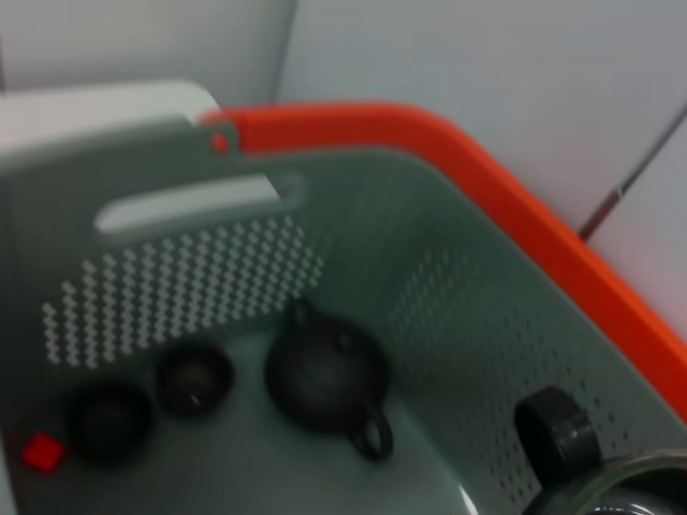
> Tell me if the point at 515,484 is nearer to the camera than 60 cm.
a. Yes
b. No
a
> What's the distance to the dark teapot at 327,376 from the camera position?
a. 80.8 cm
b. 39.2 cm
b
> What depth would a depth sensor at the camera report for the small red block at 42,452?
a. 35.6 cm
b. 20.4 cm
a
